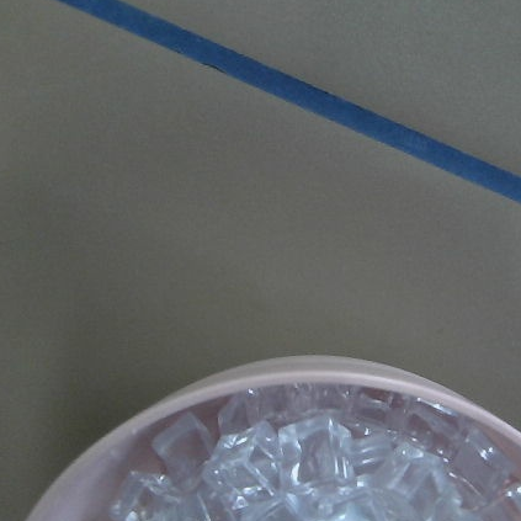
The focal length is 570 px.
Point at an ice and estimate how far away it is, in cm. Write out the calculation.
Pixel: (184, 445)
Endpoints: (167, 467), (210, 434)
Span in pixels = √((210 - 167)² + (467 - 434)²) = 54 px
Physical span ≈ 2.2 cm
Distance from the camera = focal length × physical span / span in pixels = 570 × 2.2 / 54 = 23.2 cm
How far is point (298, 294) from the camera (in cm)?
25.5
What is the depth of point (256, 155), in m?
0.245
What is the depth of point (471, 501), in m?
0.210
